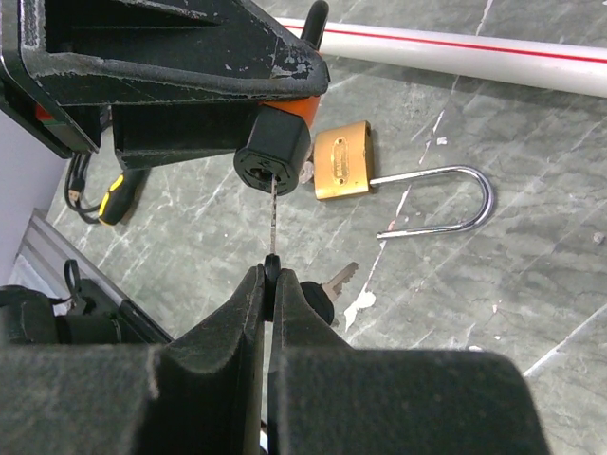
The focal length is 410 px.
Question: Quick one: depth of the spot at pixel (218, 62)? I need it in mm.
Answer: 122 millimetres.

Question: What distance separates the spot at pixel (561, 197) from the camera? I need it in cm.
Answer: 24.9 centimetres.

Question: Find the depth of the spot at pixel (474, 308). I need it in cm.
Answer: 26.3 centimetres.

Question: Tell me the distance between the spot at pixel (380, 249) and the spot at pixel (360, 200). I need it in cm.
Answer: 4.2 centimetres.

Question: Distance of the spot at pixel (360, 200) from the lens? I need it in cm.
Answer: 32.0 centimetres.

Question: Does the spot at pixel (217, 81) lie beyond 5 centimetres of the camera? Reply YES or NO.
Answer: YES.

